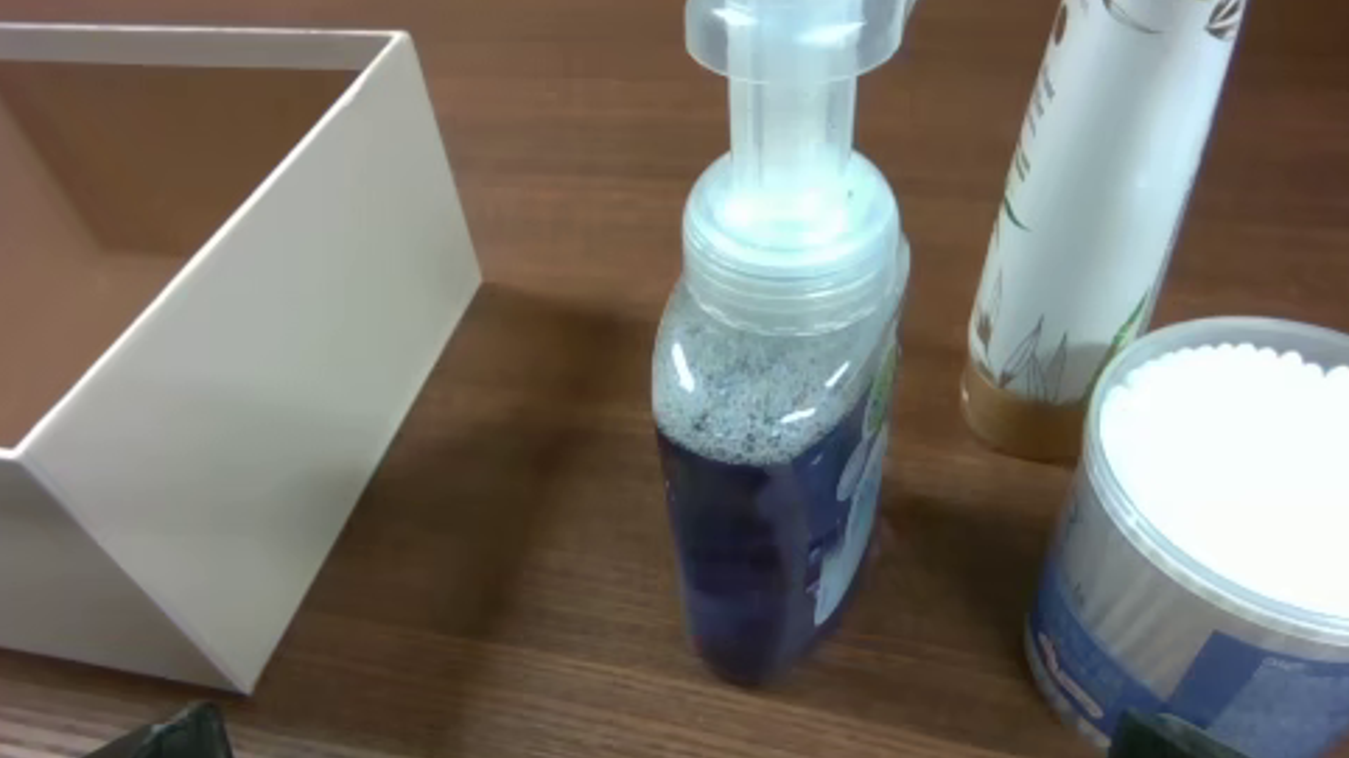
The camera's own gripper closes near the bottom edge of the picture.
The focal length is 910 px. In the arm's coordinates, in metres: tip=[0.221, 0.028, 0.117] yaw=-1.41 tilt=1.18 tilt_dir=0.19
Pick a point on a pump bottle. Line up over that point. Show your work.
Pump bottle: at (785, 406)
Spot straight below the gripper: below the picture
Offset right in the picture ~ 0.015 m
Offset up in the picture ~ 0.079 m
Picture right, in the arm's axes = (cos(yaw), sin(yaw)) = (cos(-1.41), sin(-1.41)) = (0.160, -0.987)
Picture up, in the arm's axes = (-sin(yaw), cos(yaw)) = (0.987, 0.160)
Move = offset right * picture right + offset up * picture up = 0.015 * (0.160, -0.987) + 0.079 * (0.987, 0.160) = (0.080, -0.002) m
Target = tip + move = (0.221, 0.028) + (0.080, -0.002) = (0.301, 0.026) m
Length of the move = sqrt(0.080**2 + (-0.002)**2) = 0.080 m
Lined up to begin with (within 0.02 m)? 0.080 >= 0.02, so no
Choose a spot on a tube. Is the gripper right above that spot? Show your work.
Tube: at (1095, 174)
Spot straight below the gripper: below the picture
Offset right in the picture ~ 0.091 m
Offset up in the picture ~ 0.147 m
Picture right, in the arm's axes = (cos(yaw), sin(yaw)) = (cos(-1.41), sin(-1.41)) = (0.160, -0.987)
Picture up, in the arm's axes = (-sin(yaw), cos(yaw)) = (0.987, 0.160)
Move = offset right * picture right + offset up * picture up = 0.091 * (0.160, -0.987) + 0.147 * (0.987, 0.160) = (0.160, -0.066) m
Target = tip + move = (0.221, 0.028) + (0.160, -0.066) = (0.381, -0.038) m
Length of the move = sqrt(0.160**2 + (-0.066)**2) = 0.173 m
Lined up (within 0.02 m)? 0.173 >= 0.02, so no
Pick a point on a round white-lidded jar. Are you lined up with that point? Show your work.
Round white-lidded jar: at (1291, 549)
Spot straight below the gripper: below the picture
Offset right in the picture ~ 0.106 m
Offset up in the picture ~ 0.057 m
Picture right, in the arm's axes = (cos(yaw), sin(yaw)) = (cos(-1.41), sin(-1.41)) = (0.160, -0.987)
Picture up, in the arm's axes = (-sin(yaw), cos(yaw)) = (0.987, 0.160)
Move = offset right * picture right + offset up * picture up = 0.106 * (0.160, -0.987) + 0.057 * (0.987, 0.160) = (0.073, -0.096) m
Target = tip + move = (0.221, 0.028) + (0.073, -0.096) = (0.294, -0.068) m
Length of the move = sqrt(0.073**2 + (-0.096)**2) = 0.121 m
Lined up (within 0.02 m)? 0.121 >= 0.02, so no
